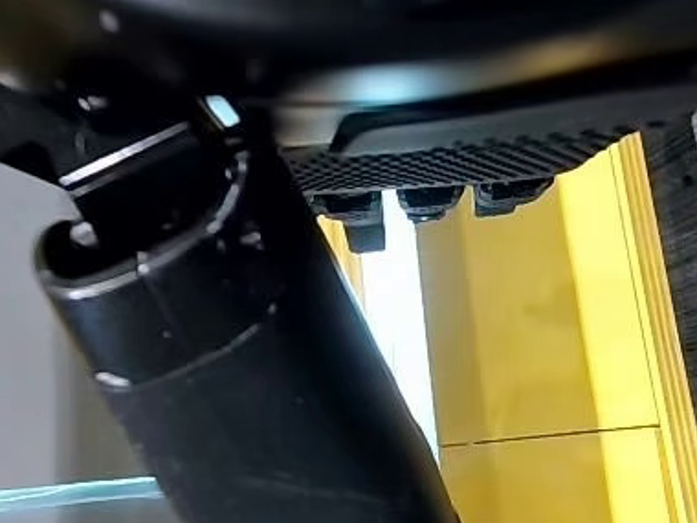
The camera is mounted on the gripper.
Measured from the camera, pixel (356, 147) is 6.9 centimeters away.
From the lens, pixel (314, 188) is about 8.9 centimeters away.
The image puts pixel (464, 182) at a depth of 9.4 centimeters.
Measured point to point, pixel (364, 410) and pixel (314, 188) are 3.6 centimeters apart.
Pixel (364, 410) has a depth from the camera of 7.2 centimeters.
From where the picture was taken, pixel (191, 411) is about 6.4 centimeters away.
